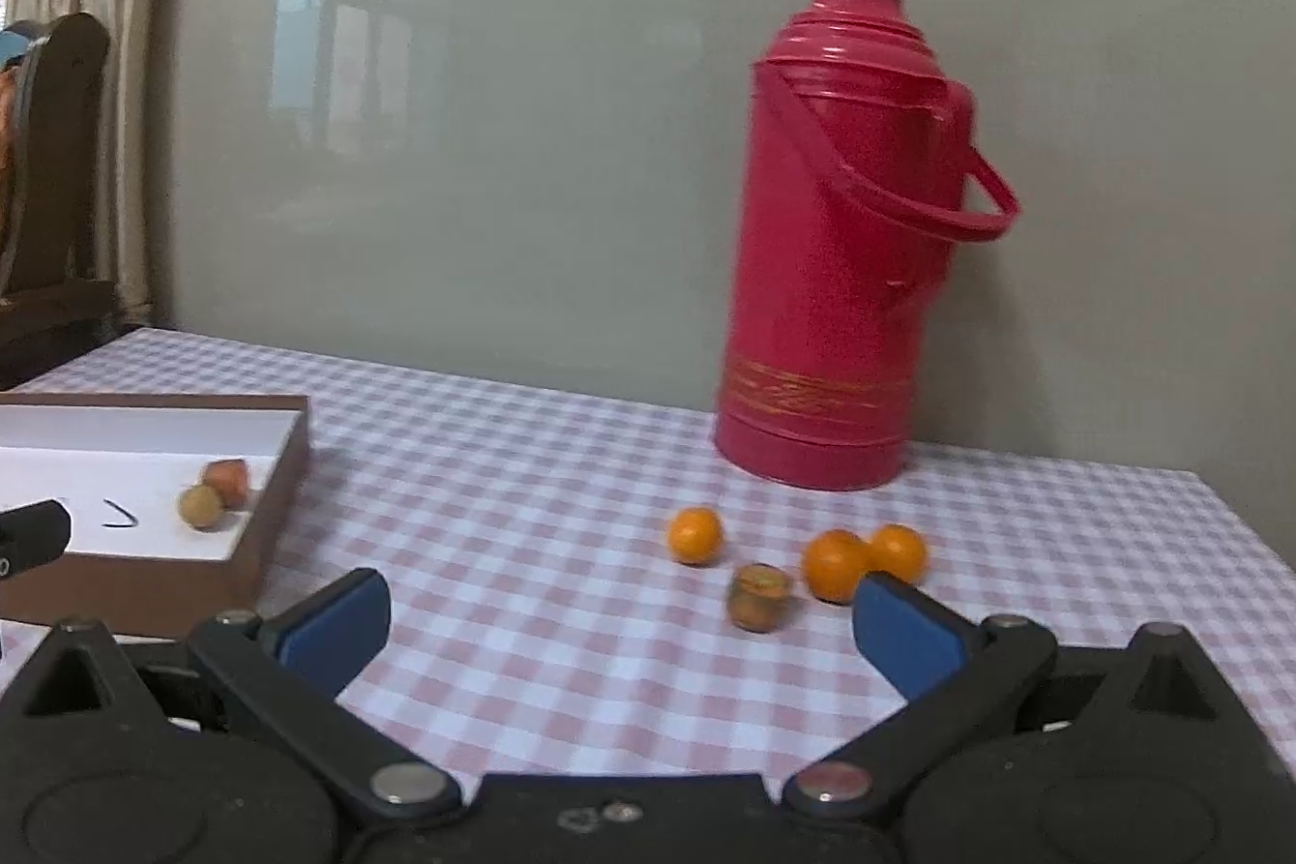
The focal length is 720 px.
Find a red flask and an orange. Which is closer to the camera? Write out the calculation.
Red flask: pixel (832, 337), depth ≈ 46.4 cm
Orange: pixel (837, 559), depth ≈ 35.5 cm
Depths: 35.5 < 46.4
Answer: orange
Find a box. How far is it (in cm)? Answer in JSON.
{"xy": [155, 577], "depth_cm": 26.8}
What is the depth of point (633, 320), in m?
0.649
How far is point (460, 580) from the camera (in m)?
0.362
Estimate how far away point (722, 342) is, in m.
0.635
